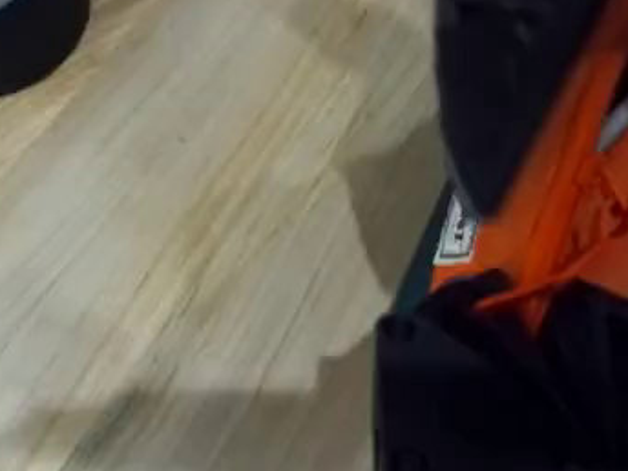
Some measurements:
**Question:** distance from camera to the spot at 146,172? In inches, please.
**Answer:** 11.3in

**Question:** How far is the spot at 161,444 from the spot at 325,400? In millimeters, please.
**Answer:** 64mm

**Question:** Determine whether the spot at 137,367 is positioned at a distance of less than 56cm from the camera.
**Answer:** yes

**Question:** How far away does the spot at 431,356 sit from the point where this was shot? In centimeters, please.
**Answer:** 15.2cm

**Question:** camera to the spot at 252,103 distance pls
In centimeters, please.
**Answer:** 29.8cm

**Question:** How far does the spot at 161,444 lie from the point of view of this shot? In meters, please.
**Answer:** 0.254m

